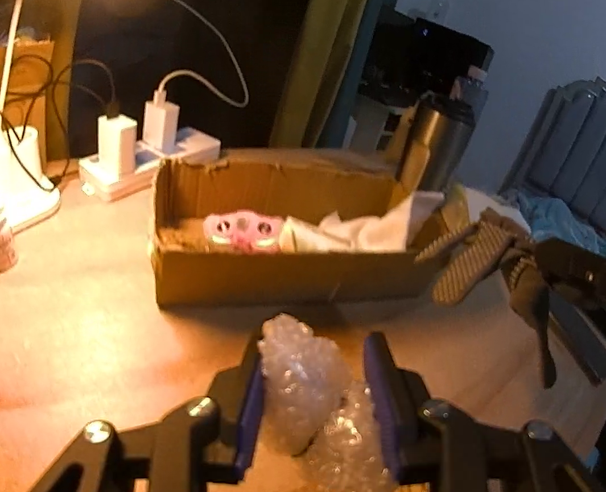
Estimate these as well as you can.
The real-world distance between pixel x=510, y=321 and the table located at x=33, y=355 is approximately 18.3 inches.
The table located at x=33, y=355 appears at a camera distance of 7.2 inches.
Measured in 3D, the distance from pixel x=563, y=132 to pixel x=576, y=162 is 7.9 inches.
